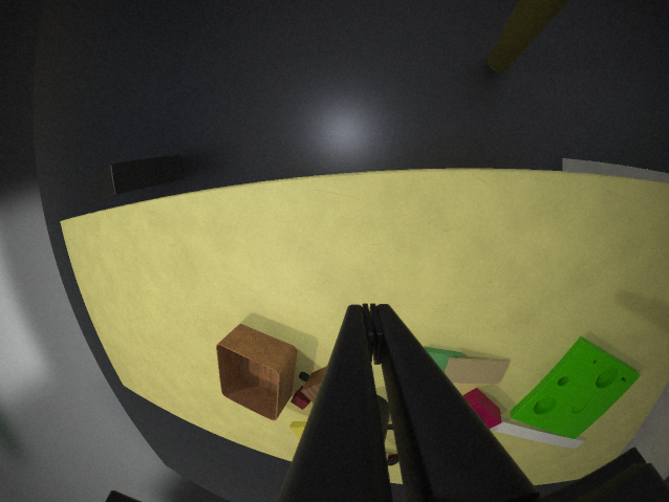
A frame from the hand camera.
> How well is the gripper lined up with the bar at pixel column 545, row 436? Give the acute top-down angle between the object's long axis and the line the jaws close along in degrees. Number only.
17
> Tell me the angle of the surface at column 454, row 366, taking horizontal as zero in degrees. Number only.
8
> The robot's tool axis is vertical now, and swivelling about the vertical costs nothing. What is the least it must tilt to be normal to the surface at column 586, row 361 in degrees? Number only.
0
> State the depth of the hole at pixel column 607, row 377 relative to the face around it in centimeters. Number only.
1
